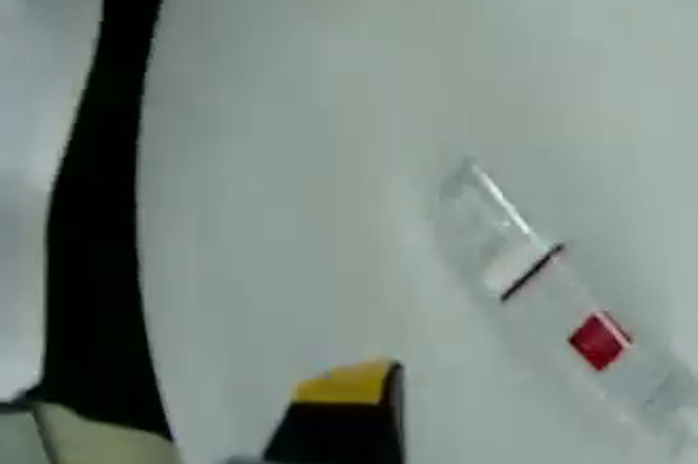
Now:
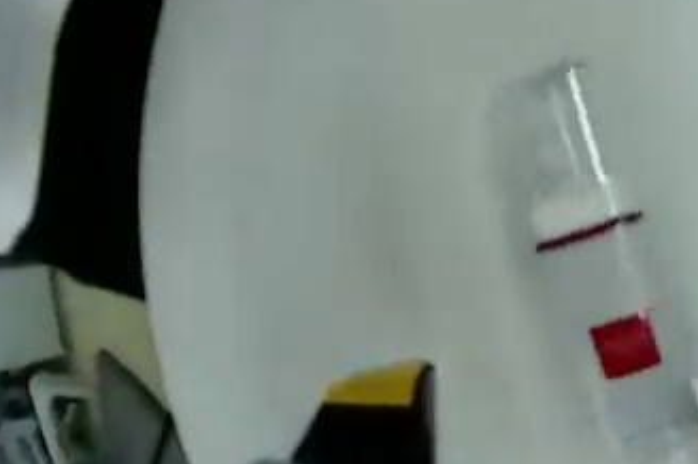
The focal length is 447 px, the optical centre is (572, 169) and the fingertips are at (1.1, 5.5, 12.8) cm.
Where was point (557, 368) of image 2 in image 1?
[540, 384]
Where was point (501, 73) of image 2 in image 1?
[429, 166]
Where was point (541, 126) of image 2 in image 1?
[466, 218]
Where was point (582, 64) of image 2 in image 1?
[492, 155]
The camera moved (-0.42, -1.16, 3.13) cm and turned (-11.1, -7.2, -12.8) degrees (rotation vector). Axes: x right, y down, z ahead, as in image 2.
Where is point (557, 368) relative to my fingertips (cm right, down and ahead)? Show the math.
Same point in image 1: (540, 384)
Lens distortion: too large to triangulate
Estimated depth ~ 12.8 cm
Right of the camera ~ -0.5 cm
Down from the camera ~ 6.1 cm
From the fingertips = (right, down, depth) - fingertips = (-0.5, 6.1, 12.8) - (1.1, 5.5, 12.8) = (-1.6, 0.6, 0.0) cm
Between the fingers? yes
